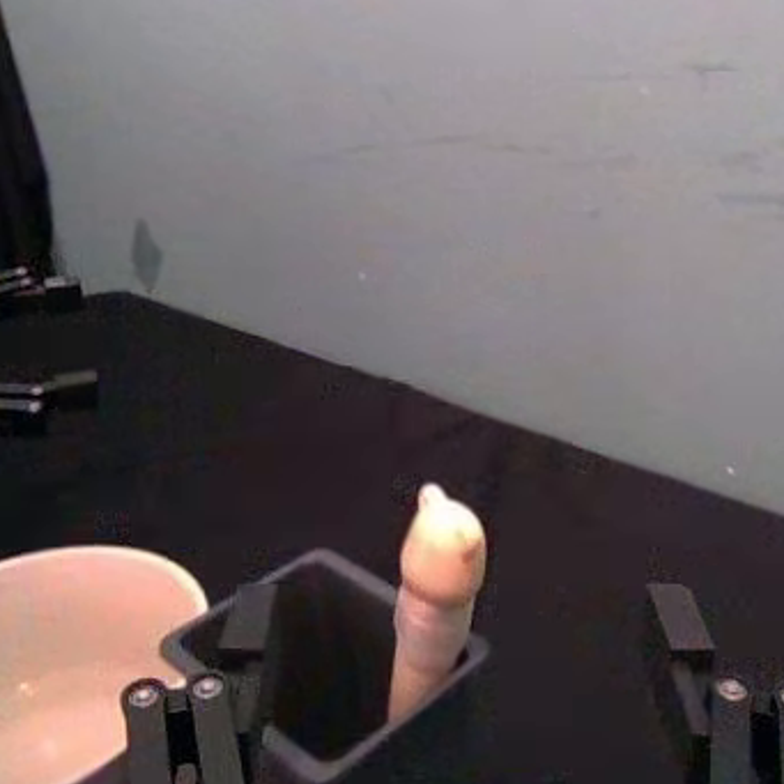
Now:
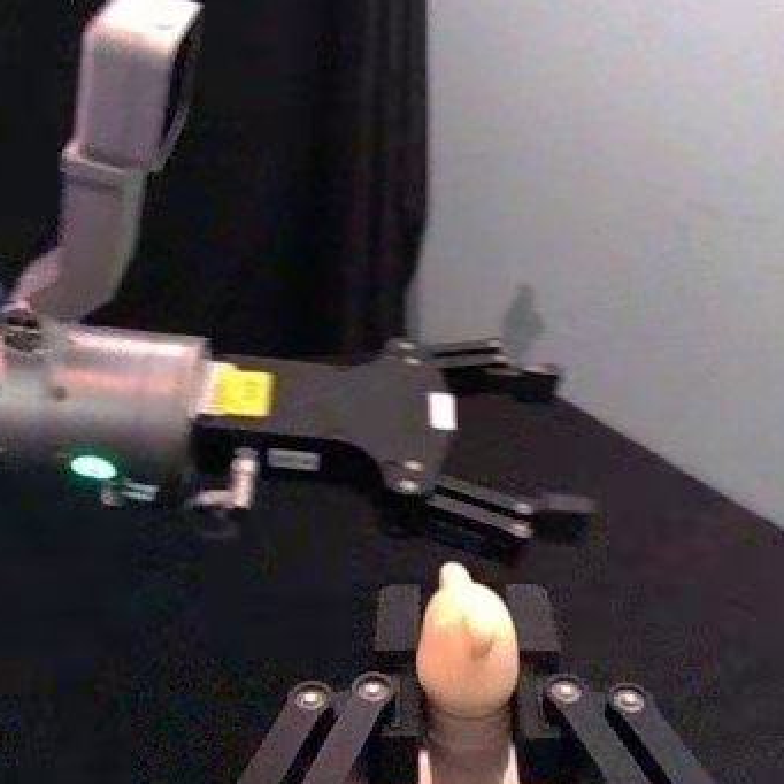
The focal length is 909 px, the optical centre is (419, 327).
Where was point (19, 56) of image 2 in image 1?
out of view
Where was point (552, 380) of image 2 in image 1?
[77, 289]
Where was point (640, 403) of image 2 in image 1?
[246, 298]
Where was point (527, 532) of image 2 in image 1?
[38, 407]
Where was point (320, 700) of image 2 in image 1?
on the gripper
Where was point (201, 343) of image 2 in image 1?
out of view
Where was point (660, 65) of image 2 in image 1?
out of view
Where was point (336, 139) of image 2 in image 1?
out of view
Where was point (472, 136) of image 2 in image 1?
[60, 88]
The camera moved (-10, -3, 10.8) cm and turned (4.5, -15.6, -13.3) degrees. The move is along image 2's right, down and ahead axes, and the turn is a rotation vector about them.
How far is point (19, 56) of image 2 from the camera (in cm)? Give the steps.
Match in image 1: out of view, so can't triangulate
Estimated depth ~ 80.1 cm
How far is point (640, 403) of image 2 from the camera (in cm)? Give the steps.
Match in image 1: (246, 298)
Lens distortion: small
Corrected for the turn = (246, 298) rotated by (-4.5, 15.6, 13.3) degrees = (497, 359)
Shift in x = 497 - 640 = -143 px
Pixels from centre = 497 - 419 = 78 px
Depth = (focal length * move right - pixels from centre * move ahead) / shift = (909 * (-10) - 78 * 10.8) / (-143) = (-9090 - 842.4) / (-143) = -9932.4 / (-143) = 69.5 cm
